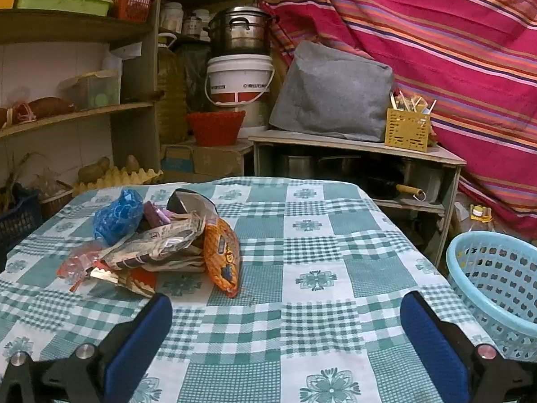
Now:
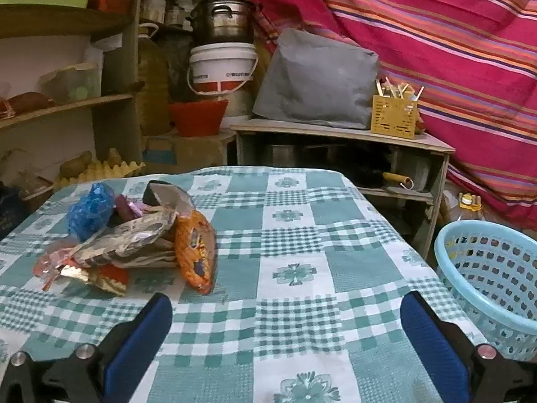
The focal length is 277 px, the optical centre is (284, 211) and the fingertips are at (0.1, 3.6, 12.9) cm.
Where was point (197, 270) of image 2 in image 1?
[224, 274]
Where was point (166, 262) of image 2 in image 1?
[194, 267]
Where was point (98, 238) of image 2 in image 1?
[127, 243]
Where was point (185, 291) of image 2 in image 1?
[212, 294]
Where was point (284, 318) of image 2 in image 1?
[307, 320]
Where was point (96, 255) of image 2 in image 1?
[128, 259]
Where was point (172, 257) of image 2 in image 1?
[200, 262]
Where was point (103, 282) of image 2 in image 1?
[132, 284]
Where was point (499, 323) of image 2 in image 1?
[506, 327]
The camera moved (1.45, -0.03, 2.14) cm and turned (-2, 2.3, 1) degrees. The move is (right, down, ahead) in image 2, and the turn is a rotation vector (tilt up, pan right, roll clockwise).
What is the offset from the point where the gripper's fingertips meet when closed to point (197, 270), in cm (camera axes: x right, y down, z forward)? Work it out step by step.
Same point in image 1: (224, 274)
Lens distortion: too large to triangulate
Estimated depth ≈ 28.1 cm
Right of the camera ≈ -9.4 cm
Down from the camera ≈ 6.2 cm
From the fingertips = (right, down, depth) − fingertips = (-9.4, 6.2, 28.1) − (0.1, 3.6, 12.9) = (-9.5, 2.6, 15.2) cm
Would closing now pinch that exact spot? no
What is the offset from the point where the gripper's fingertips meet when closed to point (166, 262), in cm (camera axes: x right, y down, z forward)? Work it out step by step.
Same point in image 1: (194, 267)
Lens distortion: too large to triangulate
Estimated depth ≈ 29.1 cm
Right of the camera ≈ -13.4 cm
Down from the camera ≈ 5.8 cm
From the fingertips = (right, down, depth) − fingertips = (-13.4, 5.8, 29.1) − (0.1, 3.6, 12.9) = (-13.5, 2.2, 16.2) cm
Would closing now pinch that exact spot? no
